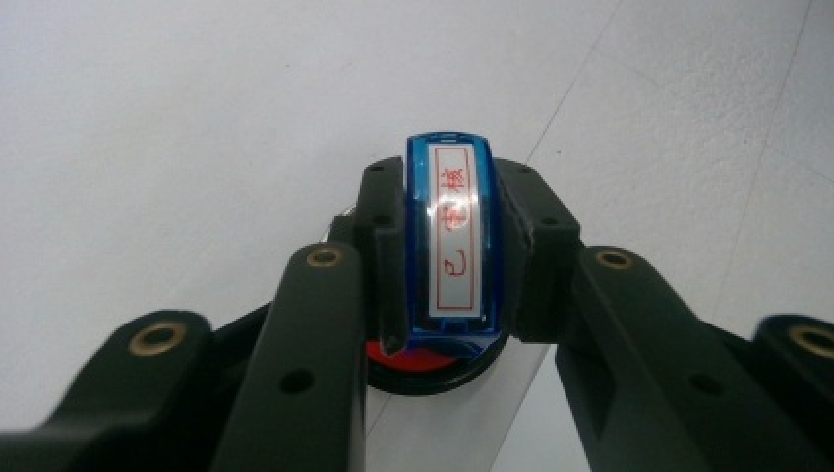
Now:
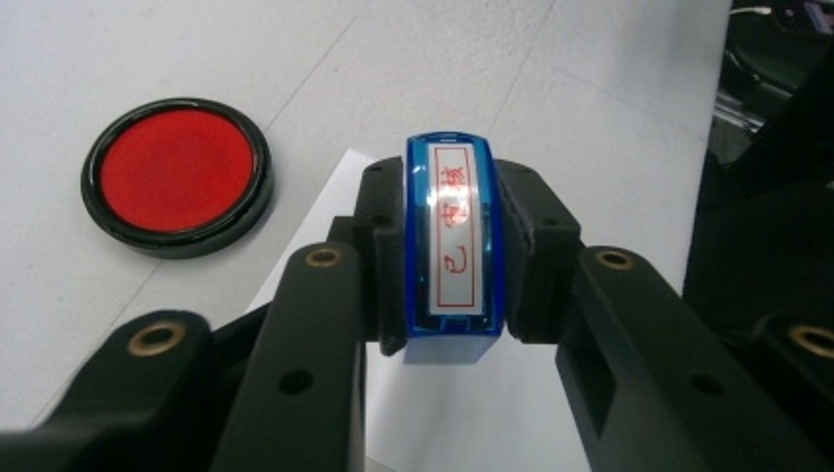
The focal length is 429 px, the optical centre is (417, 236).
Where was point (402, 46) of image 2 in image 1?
[626, 124]
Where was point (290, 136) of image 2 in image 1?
hidden
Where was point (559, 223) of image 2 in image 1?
on the gripper
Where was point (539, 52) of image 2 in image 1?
[778, 140]
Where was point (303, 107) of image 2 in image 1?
hidden
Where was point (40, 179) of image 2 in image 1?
[245, 277]
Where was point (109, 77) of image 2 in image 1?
[309, 146]
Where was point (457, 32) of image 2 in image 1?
[684, 109]
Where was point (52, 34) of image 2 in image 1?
[246, 88]
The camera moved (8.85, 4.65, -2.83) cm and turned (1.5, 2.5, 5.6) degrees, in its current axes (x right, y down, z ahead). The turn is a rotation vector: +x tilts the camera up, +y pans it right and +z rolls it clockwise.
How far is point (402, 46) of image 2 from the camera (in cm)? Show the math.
In image 1: (626, 124)
Lens distortion: small
Corrected for the turn = (626, 124) rotated by (-1.5, -2.5, -5.6) degrees = (591, 120)
Shift in x = 591 - 402 = 189 px
Pixels from centre = 591 - 417 = 174 px
Depth = (focal length * move right - pixels from centre * move ahead) / shift = (429 * 8.85 - 174 * (-2.83)) / 189 = (3796.65 - (-492.42)) / 189 = 4289.07 / 189 = 22.7 cm
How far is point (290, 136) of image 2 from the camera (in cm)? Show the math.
In image 1: hidden, so can't triangulate
Estimated depth ~ 19.3 cm
